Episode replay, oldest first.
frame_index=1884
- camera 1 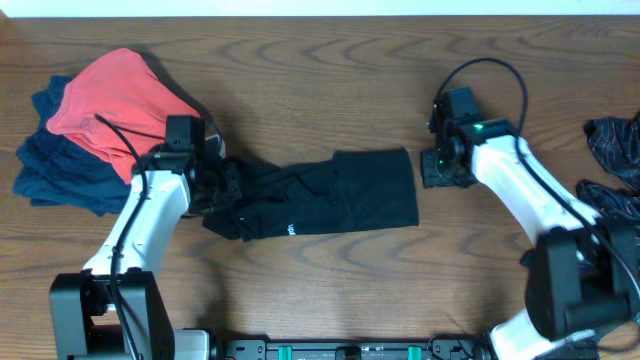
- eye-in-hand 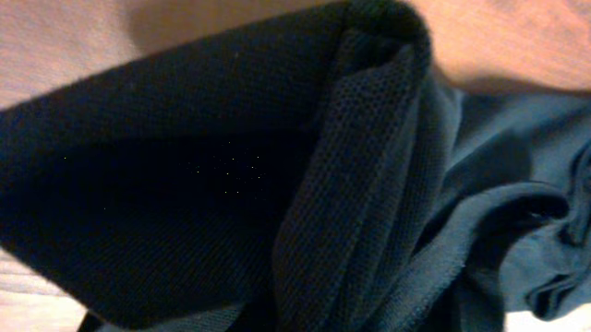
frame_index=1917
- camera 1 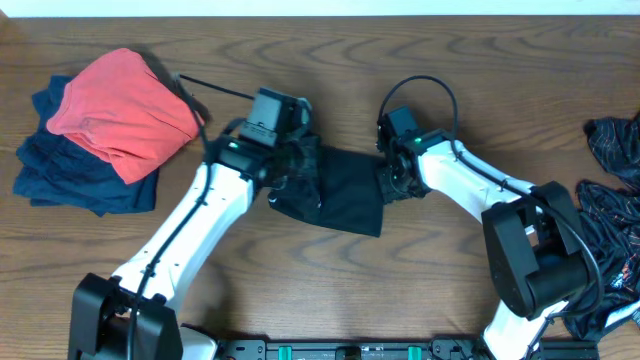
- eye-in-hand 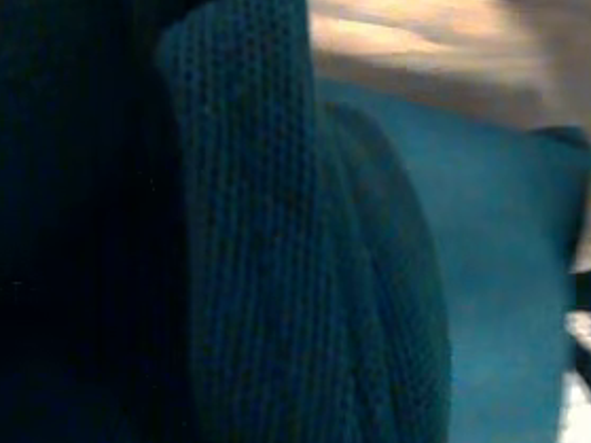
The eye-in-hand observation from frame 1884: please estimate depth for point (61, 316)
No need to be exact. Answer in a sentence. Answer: Point (61, 316) sits about 0.14 m away.
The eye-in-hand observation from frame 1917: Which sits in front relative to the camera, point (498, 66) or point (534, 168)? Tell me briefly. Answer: Looks like point (534, 168).
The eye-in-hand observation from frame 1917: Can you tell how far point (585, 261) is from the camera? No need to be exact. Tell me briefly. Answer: 0.28 m from the camera.
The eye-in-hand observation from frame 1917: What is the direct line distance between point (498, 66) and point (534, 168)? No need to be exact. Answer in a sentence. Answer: I get 0.06 m.
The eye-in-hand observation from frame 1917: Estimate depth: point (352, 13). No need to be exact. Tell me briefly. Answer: Maybe 0.24 m.
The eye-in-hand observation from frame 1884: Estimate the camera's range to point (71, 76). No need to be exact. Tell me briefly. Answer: Close to 0.11 m.
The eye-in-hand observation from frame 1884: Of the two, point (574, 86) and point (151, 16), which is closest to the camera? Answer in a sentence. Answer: Point (151, 16) is in front.
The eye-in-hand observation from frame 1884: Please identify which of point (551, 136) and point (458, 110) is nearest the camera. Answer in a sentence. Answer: Point (458, 110) is the nearer one.
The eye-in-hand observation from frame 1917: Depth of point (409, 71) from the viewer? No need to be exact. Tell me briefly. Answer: 0.25 m from the camera.
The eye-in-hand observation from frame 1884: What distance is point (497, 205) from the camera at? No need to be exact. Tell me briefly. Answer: Maybe 0.19 m.
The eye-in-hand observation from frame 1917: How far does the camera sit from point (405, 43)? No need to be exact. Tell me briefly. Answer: Roughly 0.25 m.
